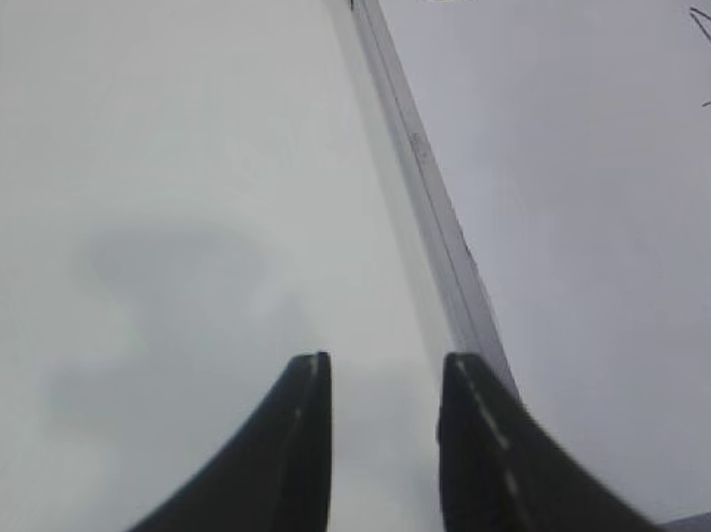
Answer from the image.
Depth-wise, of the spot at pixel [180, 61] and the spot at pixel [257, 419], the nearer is the spot at pixel [257, 419].
